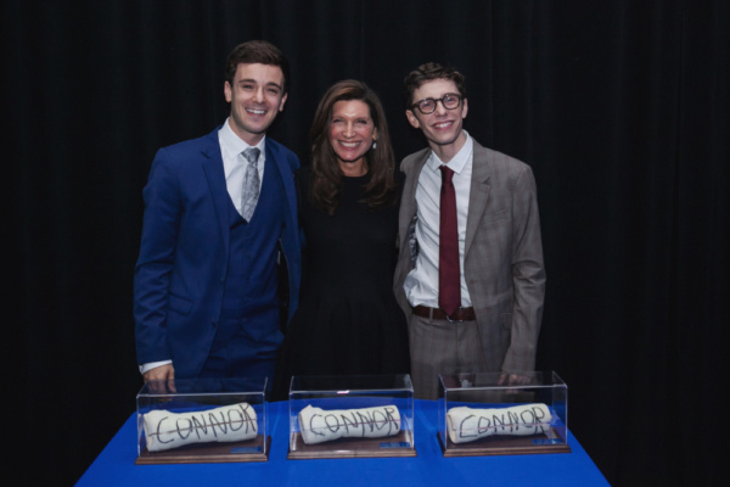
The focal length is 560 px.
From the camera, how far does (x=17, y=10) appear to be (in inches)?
106

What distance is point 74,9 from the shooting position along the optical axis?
2734 mm

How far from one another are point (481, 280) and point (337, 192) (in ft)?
2.06

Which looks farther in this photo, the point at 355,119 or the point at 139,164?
the point at 139,164

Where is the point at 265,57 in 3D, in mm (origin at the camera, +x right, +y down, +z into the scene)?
(-375, -702, 2125)

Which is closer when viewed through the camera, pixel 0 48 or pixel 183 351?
pixel 183 351

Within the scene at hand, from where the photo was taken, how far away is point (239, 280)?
2074 millimetres

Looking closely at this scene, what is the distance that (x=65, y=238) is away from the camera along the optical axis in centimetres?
279

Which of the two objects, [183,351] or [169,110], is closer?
[183,351]

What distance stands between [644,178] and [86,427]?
315cm

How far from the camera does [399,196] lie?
2.20 metres

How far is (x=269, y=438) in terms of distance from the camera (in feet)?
4.21

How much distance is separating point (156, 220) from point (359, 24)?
4.73 ft

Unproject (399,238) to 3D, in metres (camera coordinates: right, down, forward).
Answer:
(0.13, -0.02, 2.17)

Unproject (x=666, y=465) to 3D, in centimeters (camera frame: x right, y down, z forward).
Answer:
(163, 120, 304)

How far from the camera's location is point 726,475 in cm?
303

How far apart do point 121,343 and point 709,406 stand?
3.10 m

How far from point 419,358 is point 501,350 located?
0.32 m

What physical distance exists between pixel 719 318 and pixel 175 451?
286 cm

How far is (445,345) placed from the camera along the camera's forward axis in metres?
2.13

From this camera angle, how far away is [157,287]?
201 centimetres
